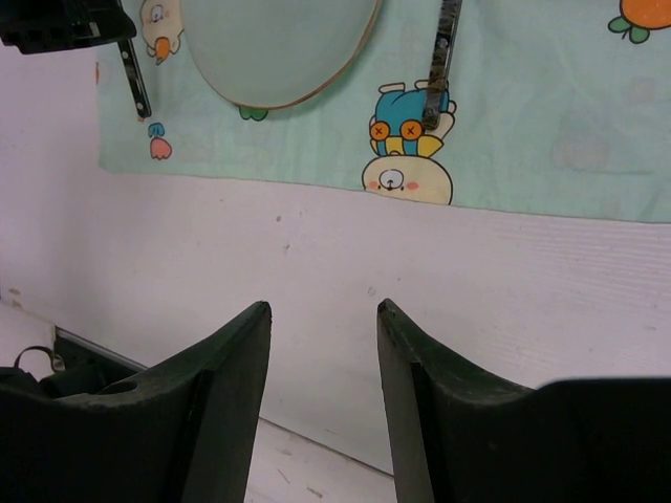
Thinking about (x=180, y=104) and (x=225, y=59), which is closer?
(x=225, y=59)

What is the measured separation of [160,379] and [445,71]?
0.906 feet

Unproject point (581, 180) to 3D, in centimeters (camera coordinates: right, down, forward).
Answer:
(15.4, -4.7, 26.0)

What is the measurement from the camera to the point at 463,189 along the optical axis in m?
0.295

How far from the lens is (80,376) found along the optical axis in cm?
51.3

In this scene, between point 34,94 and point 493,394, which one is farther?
point 34,94

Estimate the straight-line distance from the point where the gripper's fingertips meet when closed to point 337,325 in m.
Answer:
0.219

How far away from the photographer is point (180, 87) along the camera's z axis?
0.406 metres

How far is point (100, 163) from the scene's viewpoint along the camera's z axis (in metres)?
0.485

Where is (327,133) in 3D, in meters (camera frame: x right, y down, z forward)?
(-0.008, -0.099, 0.339)

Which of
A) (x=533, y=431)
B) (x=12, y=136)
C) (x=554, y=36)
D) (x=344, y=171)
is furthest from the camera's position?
(x=12, y=136)

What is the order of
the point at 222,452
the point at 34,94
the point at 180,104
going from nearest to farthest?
1. the point at 222,452
2. the point at 180,104
3. the point at 34,94

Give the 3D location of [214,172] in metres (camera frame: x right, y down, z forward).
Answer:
(-0.120, -0.080, 0.403)

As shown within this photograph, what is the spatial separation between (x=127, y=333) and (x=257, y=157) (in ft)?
0.976

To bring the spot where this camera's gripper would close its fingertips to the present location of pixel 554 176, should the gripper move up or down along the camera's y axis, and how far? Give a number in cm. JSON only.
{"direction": "up", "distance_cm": 7.0}

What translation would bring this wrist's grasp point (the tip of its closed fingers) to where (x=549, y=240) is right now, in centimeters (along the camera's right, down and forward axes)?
(14.7, -2.9, 12.5)

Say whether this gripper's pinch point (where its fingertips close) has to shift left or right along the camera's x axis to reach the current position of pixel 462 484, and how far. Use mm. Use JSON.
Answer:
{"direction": "right", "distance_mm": 23}

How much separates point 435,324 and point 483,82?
0.177m

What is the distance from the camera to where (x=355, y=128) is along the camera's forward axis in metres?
0.326

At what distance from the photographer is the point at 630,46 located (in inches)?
9.39

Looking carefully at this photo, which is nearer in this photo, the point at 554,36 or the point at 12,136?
the point at 554,36

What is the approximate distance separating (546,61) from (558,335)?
0.180 meters

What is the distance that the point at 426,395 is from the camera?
0.234ft

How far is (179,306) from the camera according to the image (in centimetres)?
45.7

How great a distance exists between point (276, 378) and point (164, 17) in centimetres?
37.2

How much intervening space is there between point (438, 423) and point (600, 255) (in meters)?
0.253

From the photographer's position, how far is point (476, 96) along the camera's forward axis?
282 millimetres
